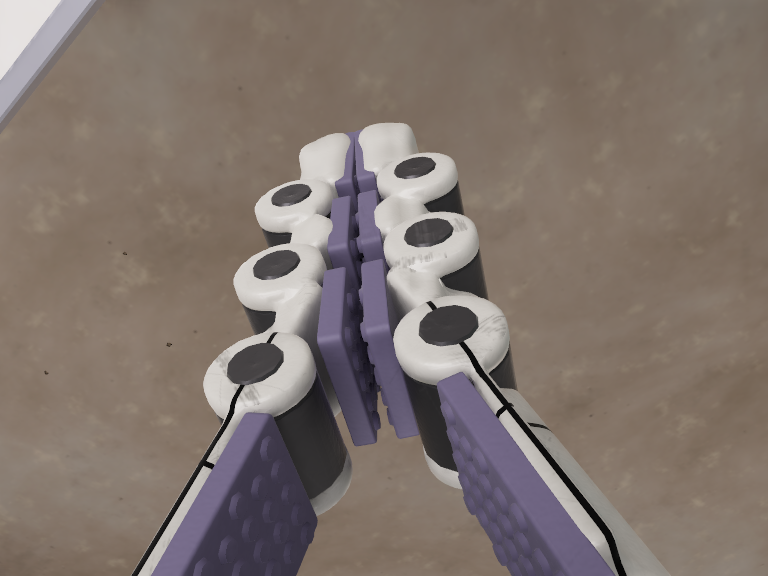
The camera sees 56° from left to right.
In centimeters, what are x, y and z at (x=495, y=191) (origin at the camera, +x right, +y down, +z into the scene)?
(17.0, -14.7, 109.5)

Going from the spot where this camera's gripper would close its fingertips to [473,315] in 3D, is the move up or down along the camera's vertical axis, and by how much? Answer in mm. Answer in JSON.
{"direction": "down", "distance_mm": 20}

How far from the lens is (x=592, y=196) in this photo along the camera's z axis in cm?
110.4

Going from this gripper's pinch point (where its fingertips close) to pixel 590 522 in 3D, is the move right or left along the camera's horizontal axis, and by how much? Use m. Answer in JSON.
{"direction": "right", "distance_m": 0.022}

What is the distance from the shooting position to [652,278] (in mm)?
1187

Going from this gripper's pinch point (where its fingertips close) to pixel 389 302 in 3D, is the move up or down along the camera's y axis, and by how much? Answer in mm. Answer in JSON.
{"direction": "down", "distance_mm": 18}

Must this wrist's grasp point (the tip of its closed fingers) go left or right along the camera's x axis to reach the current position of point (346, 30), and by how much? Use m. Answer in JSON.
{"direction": "left", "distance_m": 0.047}

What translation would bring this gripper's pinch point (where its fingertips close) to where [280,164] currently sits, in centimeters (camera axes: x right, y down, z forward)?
(-14.9, -16.6, 91.1)

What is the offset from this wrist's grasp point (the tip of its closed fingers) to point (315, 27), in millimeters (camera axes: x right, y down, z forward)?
(-88, -332, 810)

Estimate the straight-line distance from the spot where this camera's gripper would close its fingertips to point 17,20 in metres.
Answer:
0.214

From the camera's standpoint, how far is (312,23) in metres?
0.956

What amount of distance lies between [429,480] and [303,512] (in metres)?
1.377

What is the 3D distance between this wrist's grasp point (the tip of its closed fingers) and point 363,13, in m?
0.875

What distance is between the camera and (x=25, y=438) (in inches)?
52.34

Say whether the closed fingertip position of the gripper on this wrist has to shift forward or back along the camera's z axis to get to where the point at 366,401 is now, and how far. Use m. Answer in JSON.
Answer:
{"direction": "back", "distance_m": 0.042}

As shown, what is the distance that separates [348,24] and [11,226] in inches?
23.60

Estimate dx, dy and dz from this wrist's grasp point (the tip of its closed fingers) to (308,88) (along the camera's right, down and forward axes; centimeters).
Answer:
(-10.2, -26.2, 85.3)

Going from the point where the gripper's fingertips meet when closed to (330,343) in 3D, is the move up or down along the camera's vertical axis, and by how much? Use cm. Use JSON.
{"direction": "down", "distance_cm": 2.4}

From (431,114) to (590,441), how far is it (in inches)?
28.57

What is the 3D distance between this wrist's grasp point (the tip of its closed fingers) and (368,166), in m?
0.013
